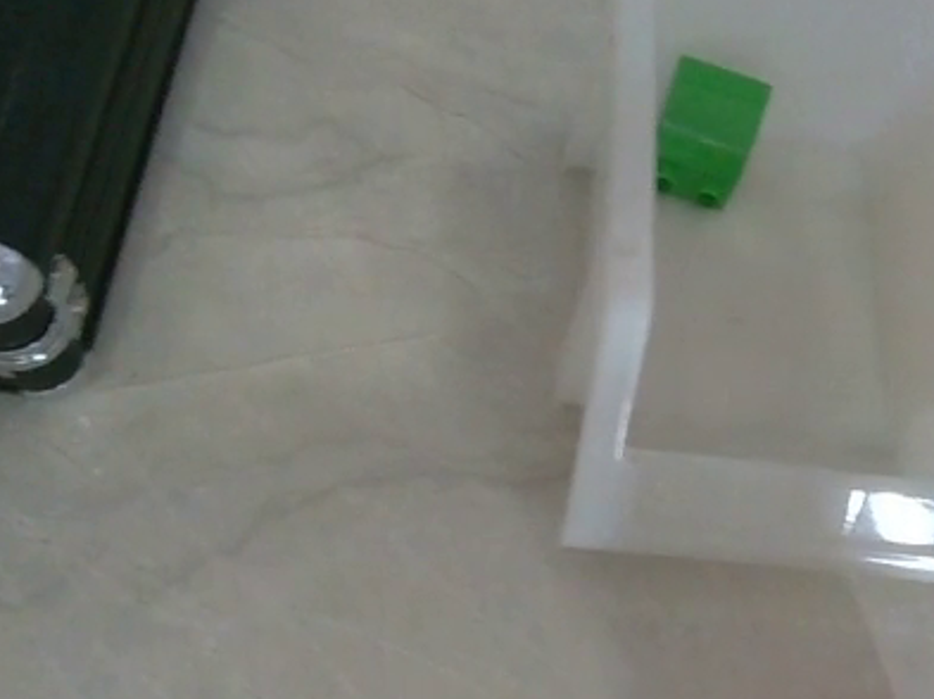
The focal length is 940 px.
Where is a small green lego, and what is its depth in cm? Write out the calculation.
Location: (711, 115)
Edge pixels: (684, 199), (727, 71)
Span in the image = √((727 - 684)² + (199 - 71)²) = 135 px
Actual span ≈ 4.1 cm
Distance from the camera = focal length · actual span / span in the image = 940 · 4.1 / 135 = 28.5 cm
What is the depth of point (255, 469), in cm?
26.8
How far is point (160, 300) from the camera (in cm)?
28.4
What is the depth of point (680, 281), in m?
0.308
